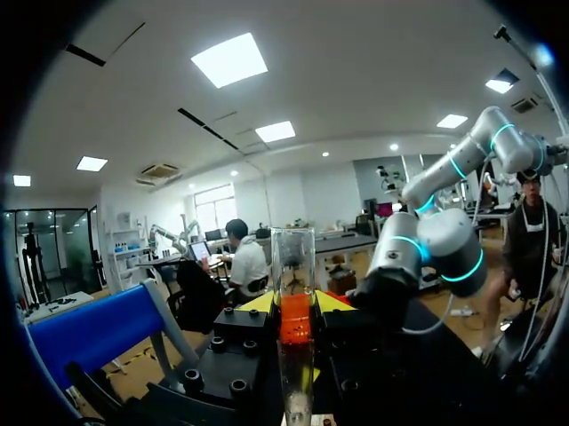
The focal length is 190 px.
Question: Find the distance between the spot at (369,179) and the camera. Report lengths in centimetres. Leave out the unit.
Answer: 505.7

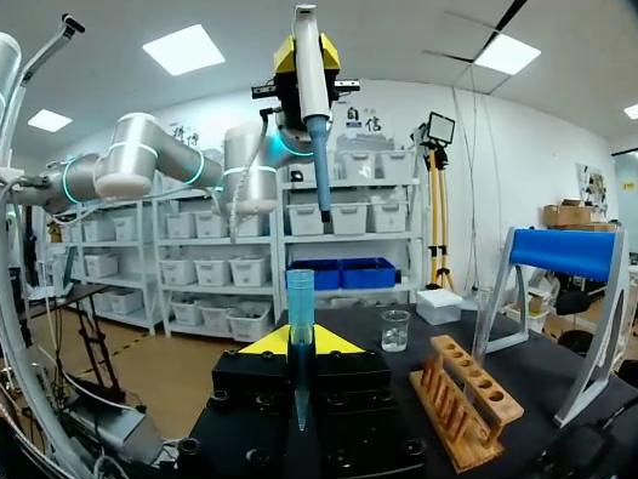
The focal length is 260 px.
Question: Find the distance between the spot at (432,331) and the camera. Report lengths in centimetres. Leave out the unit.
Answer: 59.6

